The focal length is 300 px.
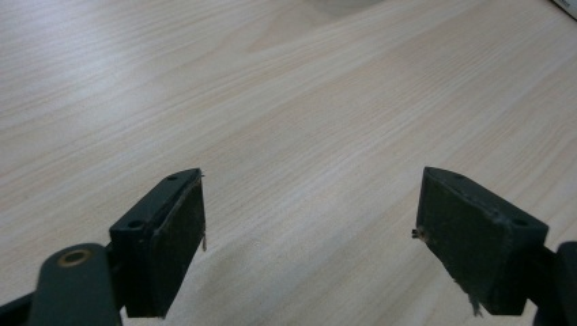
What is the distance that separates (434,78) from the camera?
0.193 m

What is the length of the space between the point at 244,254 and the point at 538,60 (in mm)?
246

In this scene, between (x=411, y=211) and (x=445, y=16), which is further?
(x=445, y=16)

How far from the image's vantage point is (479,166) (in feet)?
0.504

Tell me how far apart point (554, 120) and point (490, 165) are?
0.064m

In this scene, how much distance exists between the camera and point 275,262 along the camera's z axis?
0.392 feet

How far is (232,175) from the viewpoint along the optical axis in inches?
5.55

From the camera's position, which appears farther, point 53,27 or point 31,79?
point 53,27

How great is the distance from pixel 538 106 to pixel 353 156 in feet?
0.430

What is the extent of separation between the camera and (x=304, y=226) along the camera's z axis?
129 mm

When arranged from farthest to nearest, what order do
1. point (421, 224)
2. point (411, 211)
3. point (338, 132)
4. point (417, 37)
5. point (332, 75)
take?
point (417, 37)
point (332, 75)
point (338, 132)
point (411, 211)
point (421, 224)

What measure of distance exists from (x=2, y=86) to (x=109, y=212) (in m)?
0.112

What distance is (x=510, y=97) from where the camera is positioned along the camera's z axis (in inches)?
7.36

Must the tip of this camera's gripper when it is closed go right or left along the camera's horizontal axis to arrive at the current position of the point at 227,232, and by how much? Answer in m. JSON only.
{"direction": "left", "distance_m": 0.035}

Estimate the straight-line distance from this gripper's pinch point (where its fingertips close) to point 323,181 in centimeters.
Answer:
3.0

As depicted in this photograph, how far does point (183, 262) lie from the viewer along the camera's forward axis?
79mm

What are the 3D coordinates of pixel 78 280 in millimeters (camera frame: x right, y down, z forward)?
(-39, 22, 54)

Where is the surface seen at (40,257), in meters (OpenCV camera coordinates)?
(-0.097, 0.037, 0.115)

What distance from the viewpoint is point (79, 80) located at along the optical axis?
0.171m

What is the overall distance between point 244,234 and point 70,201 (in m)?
0.078

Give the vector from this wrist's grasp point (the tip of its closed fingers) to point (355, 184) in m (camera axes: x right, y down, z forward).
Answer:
(0.023, 0.003, 0.029)

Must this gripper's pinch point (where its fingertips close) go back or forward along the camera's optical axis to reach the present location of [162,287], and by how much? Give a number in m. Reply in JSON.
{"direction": "back", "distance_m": 0.046}

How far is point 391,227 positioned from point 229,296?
74mm

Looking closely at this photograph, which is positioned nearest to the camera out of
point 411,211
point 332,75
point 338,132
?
point 411,211

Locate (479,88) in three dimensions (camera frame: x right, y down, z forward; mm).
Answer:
(123, -48, 190)

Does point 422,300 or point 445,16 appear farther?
point 445,16

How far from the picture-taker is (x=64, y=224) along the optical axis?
0.122 m
